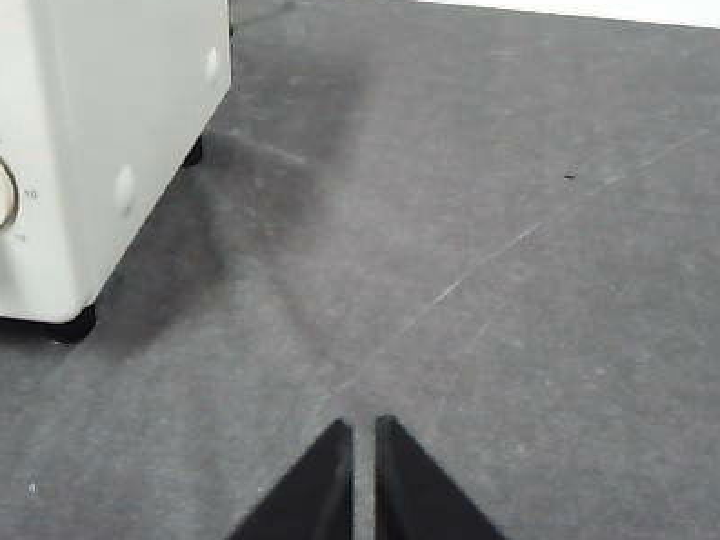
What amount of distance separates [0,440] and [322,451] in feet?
0.64

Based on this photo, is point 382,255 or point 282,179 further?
point 282,179

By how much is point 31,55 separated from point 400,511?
180mm

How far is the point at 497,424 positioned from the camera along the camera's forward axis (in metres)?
0.29

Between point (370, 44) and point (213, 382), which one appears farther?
point (370, 44)

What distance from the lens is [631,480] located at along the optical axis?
0.27 metres

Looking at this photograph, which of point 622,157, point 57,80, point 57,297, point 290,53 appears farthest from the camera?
point 290,53

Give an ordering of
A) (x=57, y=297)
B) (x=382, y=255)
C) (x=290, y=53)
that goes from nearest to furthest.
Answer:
(x=57, y=297) → (x=382, y=255) → (x=290, y=53)

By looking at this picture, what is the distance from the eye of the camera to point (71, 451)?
0.27 meters

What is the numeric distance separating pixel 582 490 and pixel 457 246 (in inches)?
5.49

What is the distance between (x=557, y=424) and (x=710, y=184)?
0.709 ft

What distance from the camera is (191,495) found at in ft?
0.83

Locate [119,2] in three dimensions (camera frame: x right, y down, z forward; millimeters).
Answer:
(-79, -87, 266)

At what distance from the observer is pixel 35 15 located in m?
0.22

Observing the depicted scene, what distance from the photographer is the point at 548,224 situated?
1.304 feet

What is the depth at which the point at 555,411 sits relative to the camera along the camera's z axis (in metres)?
0.29

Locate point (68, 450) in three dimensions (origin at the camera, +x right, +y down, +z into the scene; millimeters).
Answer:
(-94, 58, 266)

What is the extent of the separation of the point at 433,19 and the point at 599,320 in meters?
0.38

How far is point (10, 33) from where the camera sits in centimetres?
21.7

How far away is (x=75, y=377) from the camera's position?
29.2 cm

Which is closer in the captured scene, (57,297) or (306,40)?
(57,297)

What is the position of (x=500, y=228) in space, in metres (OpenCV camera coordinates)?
(0.067, -0.020, 0.392)

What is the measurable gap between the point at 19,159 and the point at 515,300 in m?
0.20
